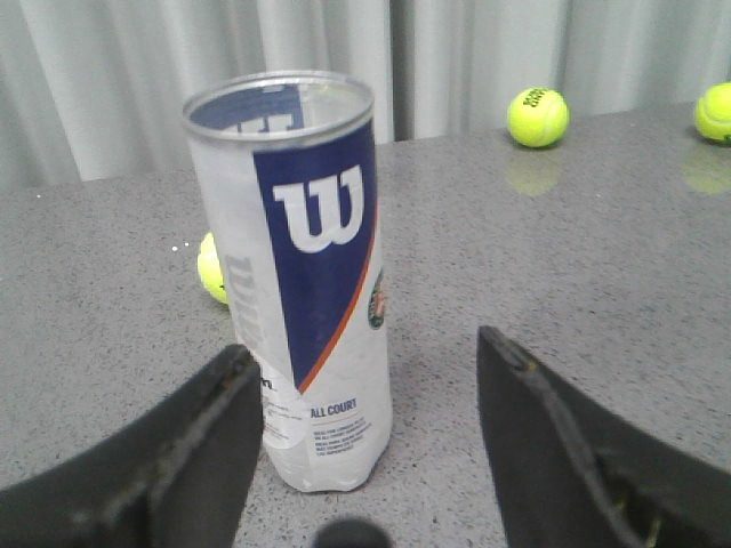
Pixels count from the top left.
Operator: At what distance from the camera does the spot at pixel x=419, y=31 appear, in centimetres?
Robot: 64.8 cm.
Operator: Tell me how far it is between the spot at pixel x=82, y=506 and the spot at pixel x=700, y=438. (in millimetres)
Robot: 345 mm.
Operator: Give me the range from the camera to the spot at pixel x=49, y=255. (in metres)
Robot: 0.526 m.
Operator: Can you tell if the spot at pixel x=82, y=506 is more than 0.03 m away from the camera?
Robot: Yep.
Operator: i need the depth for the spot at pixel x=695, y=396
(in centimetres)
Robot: 34.2 cm.
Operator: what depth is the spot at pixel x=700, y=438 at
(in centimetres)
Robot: 31.8 cm.
